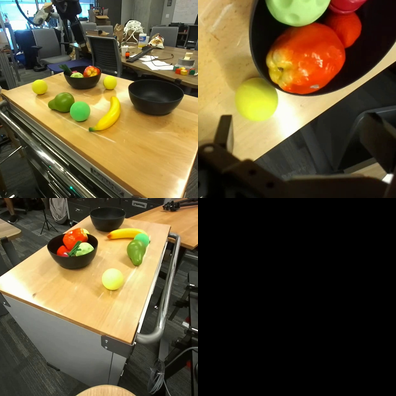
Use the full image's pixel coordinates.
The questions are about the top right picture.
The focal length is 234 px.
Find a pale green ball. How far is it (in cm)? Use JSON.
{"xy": [298, 10], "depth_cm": 22.1}
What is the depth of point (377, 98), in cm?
124.0
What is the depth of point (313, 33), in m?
0.237
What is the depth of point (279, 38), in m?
0.251
